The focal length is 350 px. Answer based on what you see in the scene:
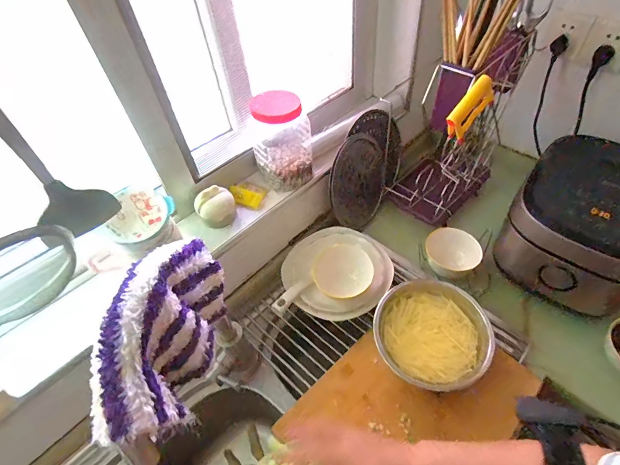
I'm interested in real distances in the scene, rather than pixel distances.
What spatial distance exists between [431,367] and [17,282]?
0.554 m

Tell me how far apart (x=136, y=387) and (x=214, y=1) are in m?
0.582

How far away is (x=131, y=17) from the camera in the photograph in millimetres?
461

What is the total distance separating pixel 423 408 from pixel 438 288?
0.205 m

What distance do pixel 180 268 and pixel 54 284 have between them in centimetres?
18.3

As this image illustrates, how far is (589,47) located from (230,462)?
3.652 ft

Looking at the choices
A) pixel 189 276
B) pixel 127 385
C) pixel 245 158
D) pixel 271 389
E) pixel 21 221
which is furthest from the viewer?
pixel 245 158

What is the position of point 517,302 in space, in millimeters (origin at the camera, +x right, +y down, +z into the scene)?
(428, 145, 686)

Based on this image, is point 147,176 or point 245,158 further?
point 245,158

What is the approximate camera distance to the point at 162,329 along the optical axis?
1.087ft

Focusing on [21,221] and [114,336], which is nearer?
[114,336]

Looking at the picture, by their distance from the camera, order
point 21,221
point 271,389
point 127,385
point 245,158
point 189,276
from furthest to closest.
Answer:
point 245,158, point 271,389, point 21,221, point 189,276, point 127,385

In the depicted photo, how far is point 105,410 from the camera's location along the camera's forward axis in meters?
0.285

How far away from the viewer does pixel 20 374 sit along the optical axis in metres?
0.557

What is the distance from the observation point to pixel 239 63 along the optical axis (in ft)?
2.149

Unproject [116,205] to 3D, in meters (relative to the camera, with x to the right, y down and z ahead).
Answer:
(-0.242, -0.034, 0.474)

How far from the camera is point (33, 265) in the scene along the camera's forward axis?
434mm

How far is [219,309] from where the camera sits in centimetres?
46.1

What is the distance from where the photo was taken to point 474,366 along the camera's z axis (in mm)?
542

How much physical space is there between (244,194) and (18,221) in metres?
0.323

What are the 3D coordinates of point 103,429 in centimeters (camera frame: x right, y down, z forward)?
(-15.3, 14.8, 28.2)

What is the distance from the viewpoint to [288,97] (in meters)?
0.628

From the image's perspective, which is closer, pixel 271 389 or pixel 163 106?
pixel 163 106
